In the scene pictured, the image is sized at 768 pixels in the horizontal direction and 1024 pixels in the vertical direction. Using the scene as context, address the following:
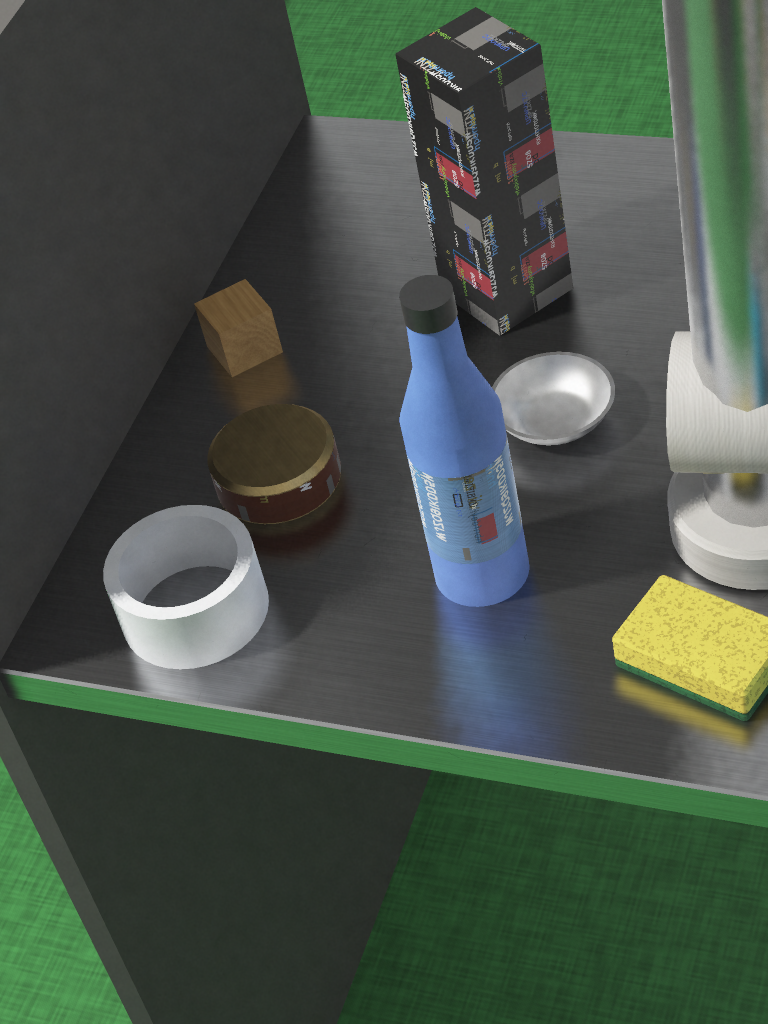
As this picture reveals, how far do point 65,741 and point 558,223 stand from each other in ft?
1.605

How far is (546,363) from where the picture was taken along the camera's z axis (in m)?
1.415

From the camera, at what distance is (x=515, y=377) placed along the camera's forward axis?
1412 millimetres

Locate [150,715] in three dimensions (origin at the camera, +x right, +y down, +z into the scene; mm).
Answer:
(-146, 127, 1314)

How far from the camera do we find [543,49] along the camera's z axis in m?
3.098

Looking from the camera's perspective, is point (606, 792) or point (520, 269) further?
point (520, 269)

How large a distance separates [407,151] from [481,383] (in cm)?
48.1

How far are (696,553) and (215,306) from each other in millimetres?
408

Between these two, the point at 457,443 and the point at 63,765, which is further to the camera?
the point at 63,765

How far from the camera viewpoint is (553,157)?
4.615 feet

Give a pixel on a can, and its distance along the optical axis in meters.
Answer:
[274,463], 1.369 meters

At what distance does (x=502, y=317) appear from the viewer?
1460 millimetres

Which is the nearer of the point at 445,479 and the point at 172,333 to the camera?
the point at 445,479

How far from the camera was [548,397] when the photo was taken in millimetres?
1413

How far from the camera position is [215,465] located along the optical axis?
137.7 centimetres

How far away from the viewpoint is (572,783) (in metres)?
1.219

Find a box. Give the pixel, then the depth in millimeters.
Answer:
(487,167), 1373 millimeters

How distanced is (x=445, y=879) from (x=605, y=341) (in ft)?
2.773

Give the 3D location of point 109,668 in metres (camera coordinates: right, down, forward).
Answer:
(-0.172, 0.098, 1.318)
